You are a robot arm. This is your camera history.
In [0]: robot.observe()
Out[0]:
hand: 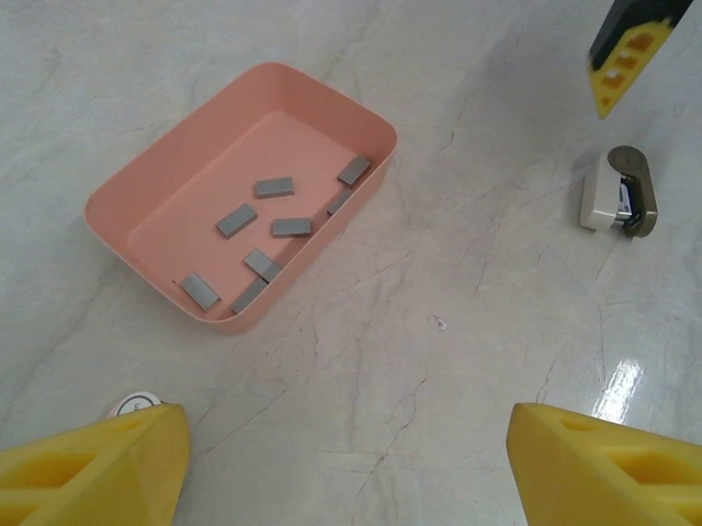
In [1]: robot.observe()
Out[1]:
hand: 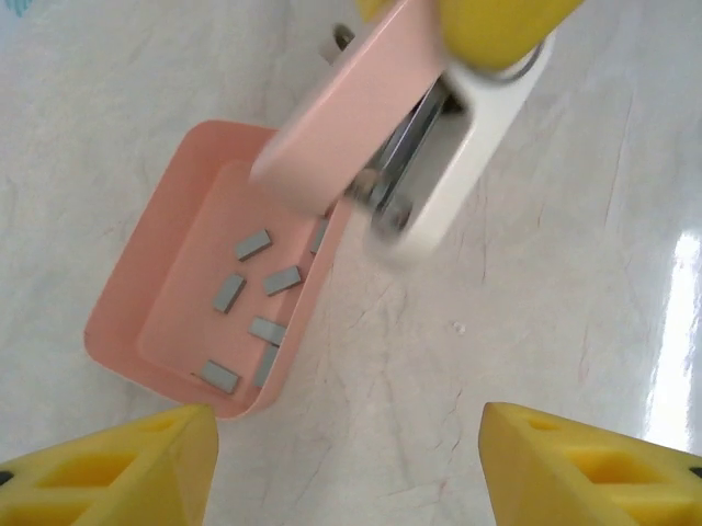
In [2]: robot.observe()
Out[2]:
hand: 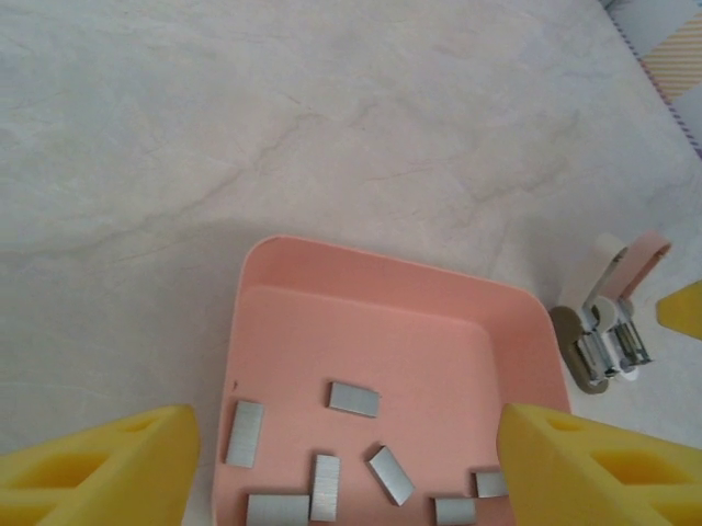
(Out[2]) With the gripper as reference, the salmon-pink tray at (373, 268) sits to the right.
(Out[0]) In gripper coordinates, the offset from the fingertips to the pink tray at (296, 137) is 3.8 centimeters left, 1.3 centimeters up and 28.4 centimeters forward.
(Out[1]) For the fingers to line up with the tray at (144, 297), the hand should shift 14.3 centimeters left.
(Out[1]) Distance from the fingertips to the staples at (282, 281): 20.6 centimeters.
